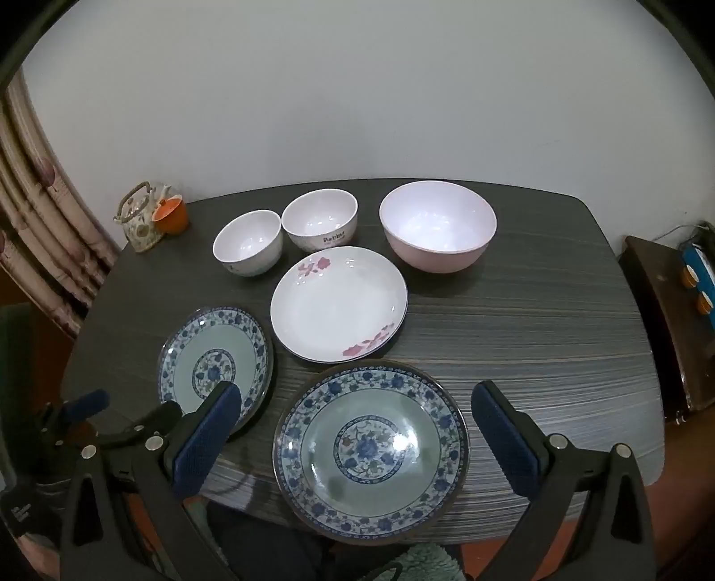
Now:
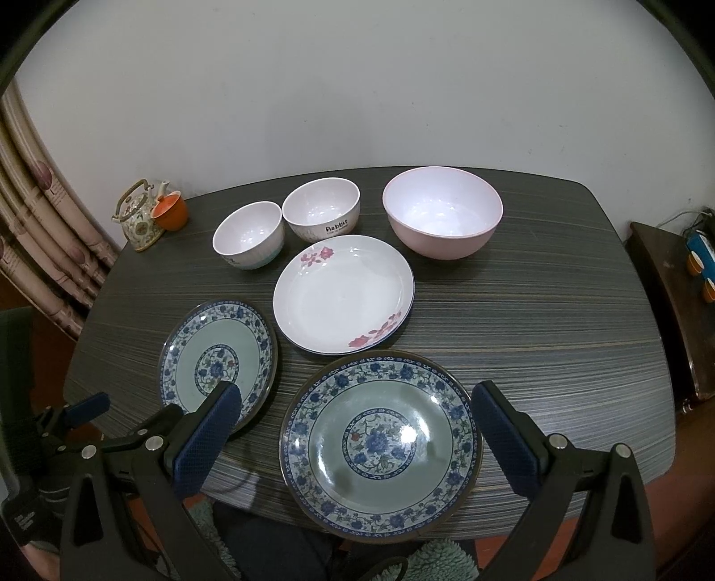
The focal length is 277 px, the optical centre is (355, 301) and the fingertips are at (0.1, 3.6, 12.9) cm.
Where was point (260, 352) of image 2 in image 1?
[256, 358]
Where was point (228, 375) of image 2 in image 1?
[224, 379]
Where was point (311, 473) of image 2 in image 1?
[303, 475]
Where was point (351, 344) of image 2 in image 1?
[344, 353]
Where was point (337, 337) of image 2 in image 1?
[331, 345]
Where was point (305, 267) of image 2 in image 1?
[302, 277]
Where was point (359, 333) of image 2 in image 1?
[353, 342]
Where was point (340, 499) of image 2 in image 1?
[330, 502]
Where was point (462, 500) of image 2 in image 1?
[448, 506]
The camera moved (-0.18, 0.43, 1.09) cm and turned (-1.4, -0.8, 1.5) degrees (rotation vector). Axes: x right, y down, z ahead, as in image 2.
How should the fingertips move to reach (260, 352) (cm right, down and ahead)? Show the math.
Same point in image 1: (256, 358)
Lens distortion: small
With the camera's turn undone = (256, 358) rotated by (1.4, 0.8, -1.5) degrees = (262, 353)
Disparity in x = 262 - 260 = 2 px, too small to triangulate
Depth by eye ≈ 30.4 cm
Right of the camera ≈ -11.0 cm
Down from the camera ≈ 5.9 cm
Offset = (right, down, depth) - fingertips = (-11.0, 5.9, 30.4) - (0.1, 3.6, 12.9) = (-11.1, 2.3, 17.5) cm
Between the fingers? no
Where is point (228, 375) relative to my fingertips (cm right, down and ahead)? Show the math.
Same point in image 1: (224, 379)
Lens distortion: too large to triangulate
Depth by eye ≈ 29.7 cm
Right of the camera ≈ -15.2 cm
Down from the camera ≈ 8.9 cm
Offset = (right, down, depth) - fingertips = (-15.2, 8.9, 29.7) - (0.1, 3.6, 12.9) = (-15.3, 5.3, 16.8) cm
Between the fingers? no
